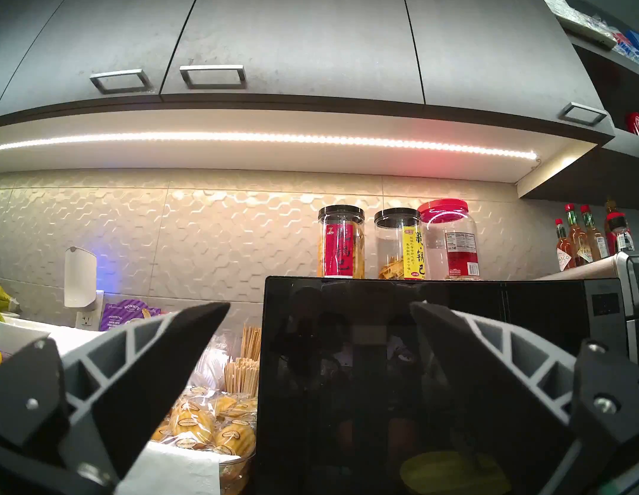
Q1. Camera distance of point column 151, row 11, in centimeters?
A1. 50.2

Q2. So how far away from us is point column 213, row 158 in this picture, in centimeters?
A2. 72.2

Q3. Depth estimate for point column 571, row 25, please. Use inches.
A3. 24.7

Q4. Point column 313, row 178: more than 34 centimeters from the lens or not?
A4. yes

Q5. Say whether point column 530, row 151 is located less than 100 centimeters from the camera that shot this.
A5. yes

